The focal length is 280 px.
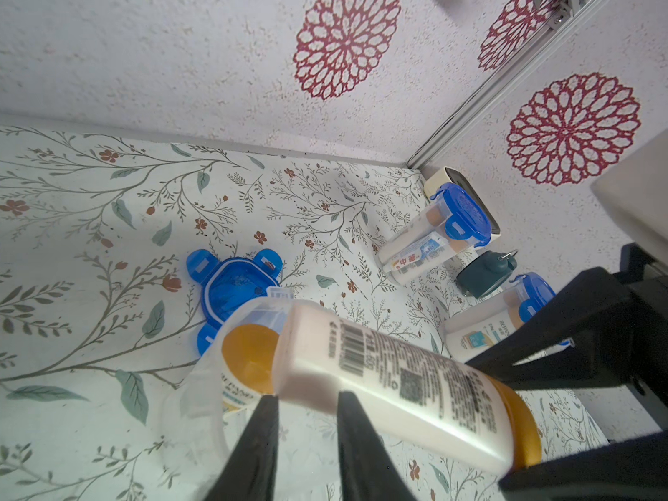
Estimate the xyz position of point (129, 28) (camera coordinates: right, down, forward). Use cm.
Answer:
(-18.6, -19.0, 24.2)

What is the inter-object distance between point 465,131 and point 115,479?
2.857 feet

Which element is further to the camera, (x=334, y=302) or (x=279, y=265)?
(x=334, y=302)

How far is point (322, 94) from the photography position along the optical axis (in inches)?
17.22

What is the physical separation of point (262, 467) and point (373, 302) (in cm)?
33.7

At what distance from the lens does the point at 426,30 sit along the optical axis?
0.45m

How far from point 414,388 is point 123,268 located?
0.24 m

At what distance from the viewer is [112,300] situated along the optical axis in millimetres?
211

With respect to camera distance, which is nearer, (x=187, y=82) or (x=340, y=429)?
(x=340, y=429)

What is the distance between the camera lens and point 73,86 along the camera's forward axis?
0.25m

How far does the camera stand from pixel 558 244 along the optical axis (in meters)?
0.67

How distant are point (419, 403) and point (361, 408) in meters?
0.04

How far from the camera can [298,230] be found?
1.228ft

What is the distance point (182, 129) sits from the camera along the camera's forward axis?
1.137 ft

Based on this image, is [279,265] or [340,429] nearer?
[340,429]

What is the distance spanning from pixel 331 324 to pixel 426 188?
674 millimetres

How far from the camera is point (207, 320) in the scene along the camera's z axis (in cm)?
24.3

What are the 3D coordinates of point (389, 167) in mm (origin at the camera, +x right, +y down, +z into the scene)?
(134, -194, 705)

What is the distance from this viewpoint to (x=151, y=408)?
0.20 m

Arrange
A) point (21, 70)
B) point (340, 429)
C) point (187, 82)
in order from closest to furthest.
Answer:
point (340, 429) < point (21, 70) < point (187, 82)

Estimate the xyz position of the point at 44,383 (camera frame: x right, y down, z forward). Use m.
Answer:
(-0.187, 0.080, 0.169)

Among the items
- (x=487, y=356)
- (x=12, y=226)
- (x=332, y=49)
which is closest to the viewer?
(x=487, y=356)

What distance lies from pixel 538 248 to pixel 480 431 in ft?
2.38
